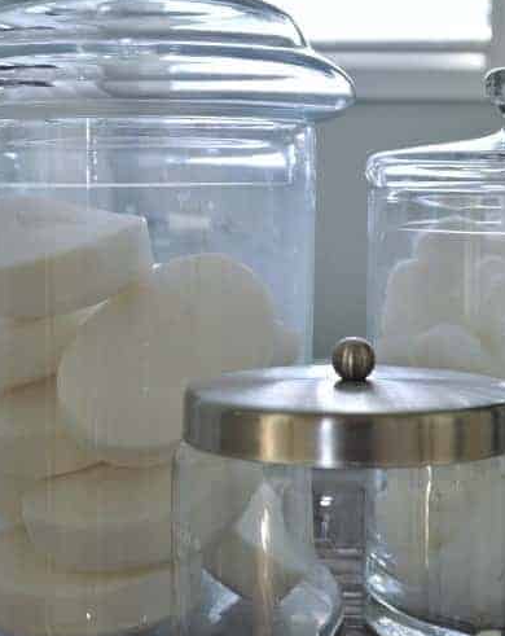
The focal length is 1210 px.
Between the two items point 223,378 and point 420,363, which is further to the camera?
point 420,363

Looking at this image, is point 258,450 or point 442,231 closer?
point 258,450

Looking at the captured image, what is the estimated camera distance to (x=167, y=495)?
0.56 m

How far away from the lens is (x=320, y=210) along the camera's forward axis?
148 centimetres

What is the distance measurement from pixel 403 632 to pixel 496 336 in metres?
0.15

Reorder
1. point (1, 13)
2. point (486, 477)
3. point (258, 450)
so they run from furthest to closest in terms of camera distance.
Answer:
point (1, 13)
point (486, 477)
point (258, 450)

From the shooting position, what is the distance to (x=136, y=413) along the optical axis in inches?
21.9

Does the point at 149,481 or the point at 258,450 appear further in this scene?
the point at 149,481

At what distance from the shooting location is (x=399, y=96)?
4.89 ft

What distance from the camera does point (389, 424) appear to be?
42 centimetres

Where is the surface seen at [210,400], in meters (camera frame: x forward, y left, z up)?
(0.45, 0.02, -0.03)

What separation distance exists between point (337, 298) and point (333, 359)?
3.28 feet

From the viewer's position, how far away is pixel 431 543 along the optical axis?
57 cm

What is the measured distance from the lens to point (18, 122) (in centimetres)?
60

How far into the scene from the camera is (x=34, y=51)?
557 mm

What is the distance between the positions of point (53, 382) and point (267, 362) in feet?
0.33

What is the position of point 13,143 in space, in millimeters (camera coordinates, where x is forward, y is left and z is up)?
(611, 119, 87)

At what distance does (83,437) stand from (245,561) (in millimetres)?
92

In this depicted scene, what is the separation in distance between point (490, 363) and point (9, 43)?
272 millimetres

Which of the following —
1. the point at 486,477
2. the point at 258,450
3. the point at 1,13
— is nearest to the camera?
the point at 258,450

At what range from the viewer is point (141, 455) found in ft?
1.83

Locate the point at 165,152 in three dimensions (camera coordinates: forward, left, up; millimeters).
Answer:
(599, 43, 81)

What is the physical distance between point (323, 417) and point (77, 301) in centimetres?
17
